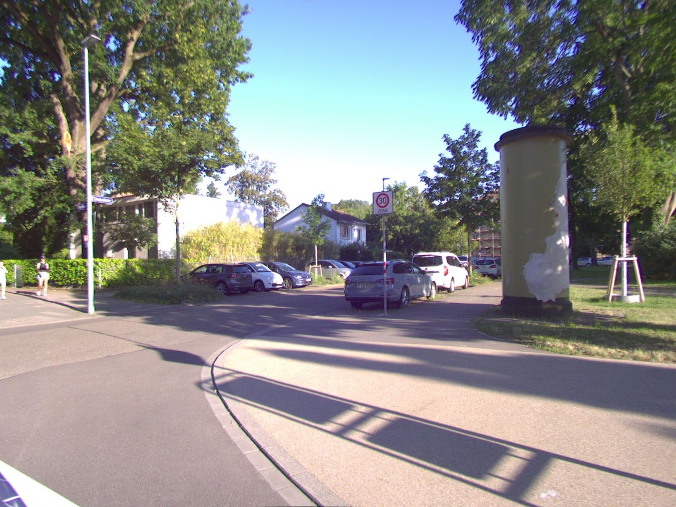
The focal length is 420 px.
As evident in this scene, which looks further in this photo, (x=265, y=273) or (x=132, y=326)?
(x=265, y=273)

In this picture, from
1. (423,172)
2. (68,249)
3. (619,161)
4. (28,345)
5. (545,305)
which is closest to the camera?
(28,345)

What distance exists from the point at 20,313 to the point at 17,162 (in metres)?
18.6

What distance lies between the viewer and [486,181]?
23.3 m

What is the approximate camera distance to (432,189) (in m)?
24.6

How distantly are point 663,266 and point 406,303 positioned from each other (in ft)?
47.3

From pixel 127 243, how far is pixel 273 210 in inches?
1567

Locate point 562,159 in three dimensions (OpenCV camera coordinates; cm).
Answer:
(495, -201, 966)

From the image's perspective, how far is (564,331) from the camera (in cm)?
749

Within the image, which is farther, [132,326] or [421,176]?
[421,176]

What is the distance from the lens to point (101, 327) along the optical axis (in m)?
9.85

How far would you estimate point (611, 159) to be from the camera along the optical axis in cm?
1264

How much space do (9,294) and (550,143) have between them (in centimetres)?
2493

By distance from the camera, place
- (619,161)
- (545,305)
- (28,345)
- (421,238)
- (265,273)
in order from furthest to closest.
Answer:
(421,238), (265,273), (619,161), (545,305), (28,345)

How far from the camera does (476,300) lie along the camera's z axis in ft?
45.8

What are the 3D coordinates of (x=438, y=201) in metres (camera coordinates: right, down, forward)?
(5.93, -3.01, 25.39)

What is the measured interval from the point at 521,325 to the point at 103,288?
1879 centimetres

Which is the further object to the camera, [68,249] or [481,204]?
[68,249]

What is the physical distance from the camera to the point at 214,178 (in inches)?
681

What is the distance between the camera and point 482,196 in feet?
81.6

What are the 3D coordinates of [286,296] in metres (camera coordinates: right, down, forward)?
(-2.46, 1.95, 19.72)

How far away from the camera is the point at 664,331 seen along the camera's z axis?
7377 mm

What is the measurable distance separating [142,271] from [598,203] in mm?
19866
